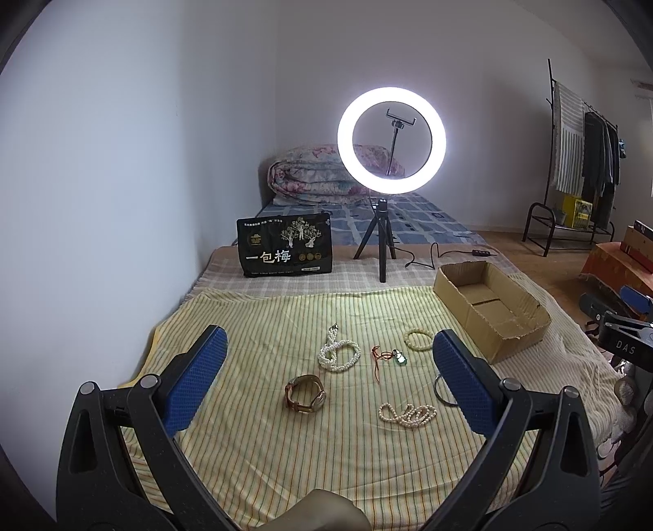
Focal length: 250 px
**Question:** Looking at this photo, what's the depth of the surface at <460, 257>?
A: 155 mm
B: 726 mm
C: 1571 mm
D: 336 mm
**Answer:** B: 726 mm

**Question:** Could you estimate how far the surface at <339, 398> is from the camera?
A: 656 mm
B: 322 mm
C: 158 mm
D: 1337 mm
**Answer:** B: 322 mm

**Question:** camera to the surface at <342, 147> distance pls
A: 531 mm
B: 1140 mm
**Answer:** A: 531 mm

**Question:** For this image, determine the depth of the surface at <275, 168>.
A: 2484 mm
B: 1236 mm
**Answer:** B: 1236 mm

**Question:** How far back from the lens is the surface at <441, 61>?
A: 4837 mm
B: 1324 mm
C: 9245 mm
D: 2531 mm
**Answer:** B: 1324 mm

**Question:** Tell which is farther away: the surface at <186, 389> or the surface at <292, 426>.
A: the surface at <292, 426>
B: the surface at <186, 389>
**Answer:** A: the surface at <292, 426>

